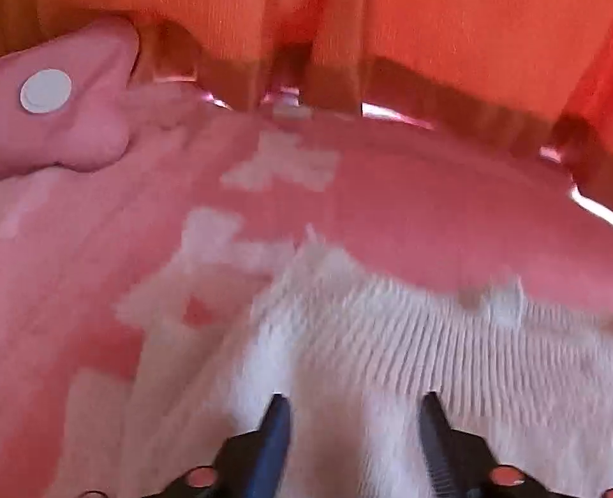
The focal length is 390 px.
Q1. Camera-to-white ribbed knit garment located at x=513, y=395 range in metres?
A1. The white ribbed knit garment located at x=513, y=395 sits about 0.171 m away.

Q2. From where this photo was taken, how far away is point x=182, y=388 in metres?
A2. Somewhere near 0.159 m.

